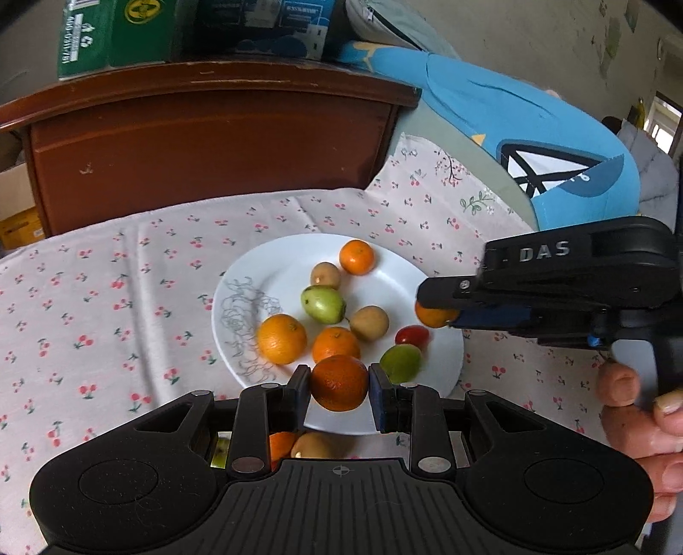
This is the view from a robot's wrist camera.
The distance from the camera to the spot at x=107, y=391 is 16.7 centimeters.
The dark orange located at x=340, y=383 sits 13.3 centimeters from the camera.
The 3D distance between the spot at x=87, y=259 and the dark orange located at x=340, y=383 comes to 28.1 centimeters.
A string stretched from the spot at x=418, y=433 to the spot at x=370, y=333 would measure 16.2 centimeters.
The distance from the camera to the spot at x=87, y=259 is 23.8 centimeters.
